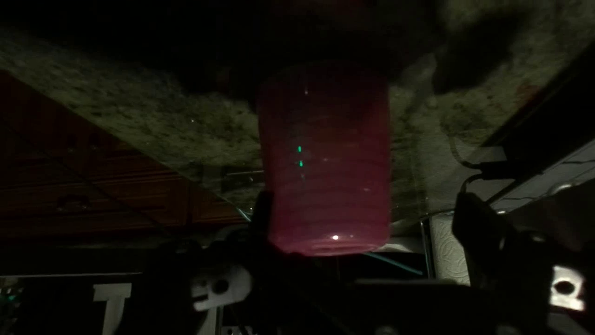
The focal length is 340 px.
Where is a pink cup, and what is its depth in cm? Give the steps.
Location: (323, 99)
Edge pixels: (263, 162), (389, 154)
Size in the image = √((389 − 263)² + (162 − 154)²) = 126 px
Actual size ≈ 6.2 cm
Distance = focal length × actual size ÷ size in the image = 340 × 6.2 ÷ 126 = 16.7 cm
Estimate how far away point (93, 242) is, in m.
0.937
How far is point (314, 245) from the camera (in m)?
0.149
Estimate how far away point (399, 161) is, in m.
0.303
